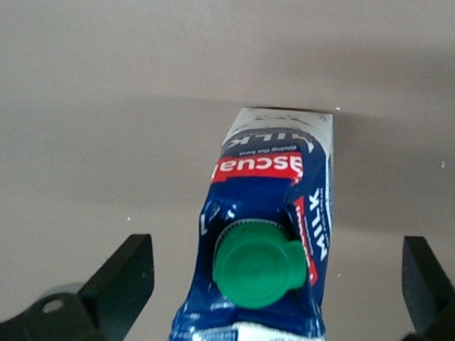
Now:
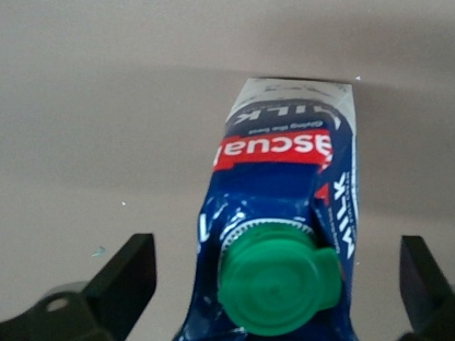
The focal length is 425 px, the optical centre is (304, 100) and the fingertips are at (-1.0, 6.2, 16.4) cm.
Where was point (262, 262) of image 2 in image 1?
[246, 251]
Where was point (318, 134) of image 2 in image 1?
[292, 156]
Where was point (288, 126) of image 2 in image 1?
[270, 149]
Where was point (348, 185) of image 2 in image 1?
[322, 199]
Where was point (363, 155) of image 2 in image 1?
[340, 176]
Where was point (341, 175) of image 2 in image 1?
[316, 190]
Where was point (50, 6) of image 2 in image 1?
[71, 43]
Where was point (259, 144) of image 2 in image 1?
[247, 163]
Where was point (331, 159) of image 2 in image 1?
[302, 175]
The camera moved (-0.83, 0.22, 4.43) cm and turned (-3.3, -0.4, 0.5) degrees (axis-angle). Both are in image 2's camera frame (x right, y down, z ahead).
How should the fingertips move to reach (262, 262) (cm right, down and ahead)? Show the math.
Match in image 1: (246, 251)
Lens distortion: small
With the camera's turn undone = (246, 251) rotated by (3.3, 0.4, -0.5) degrees = (251, 224)
Parallax in y = 224 − 262 = -38 px
Pixels from centre = 224 − 100 = 124 px
Depth = (focal length × move down − pixels from centre × move ahead) ÷ parallax = (425 × 0.22 − 124 × 4.43) ÷ (-38) = (93.5 − 549.32) ÷ (-38) = -455.82 ÷ (-38) = 12.0 cm
Right of the camera = (x − centre x) × depth ÷ focal length = (262 − 304) × 12.0 ÷ 425 = -1.2 cm
Down from the camera = (y − centre y) × depth ÷ focal length = (262 − 100) × 12.0 ÷ 425 = 4.6 cm
Offset = (right, down, depth) − fingertips = (-1.2, 4.6, 12.0) − (-1.0, 6.2, 16.4) = (-0.2, -1.6, -4.4) cm
Would closing now pinch that exact spot? no
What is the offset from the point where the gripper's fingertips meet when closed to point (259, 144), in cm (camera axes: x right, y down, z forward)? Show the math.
Match in image 1: (247, 163)
Lens distortion: small
With the camera's turn undone = (247, 163) rotated by (3.3, 0.4, -0.5) degrees = (251, 139)
Parallax in x = 251 − 259 = -8 px, too small to triangulate
Depth by eye ≈ 15.0 cm
Right of the camera = (x − centre x) × depth ÷ focal length = (259 − 304) × 15.0 ÷ 425 = -1.6 cm
Down from the camera = (y − centre y) × depth ÷ focal length = (144 − 100) × 15.0 ÷ 425 = 1.6 cm
Offset = (right, down, depth) − fingertips = (-1.6, 1.6, 15.0) − (-1.0, 6.2, 16.4) = (-0.6, -4.6, -1.4) cm
Would closing now pinch that exact spot? no
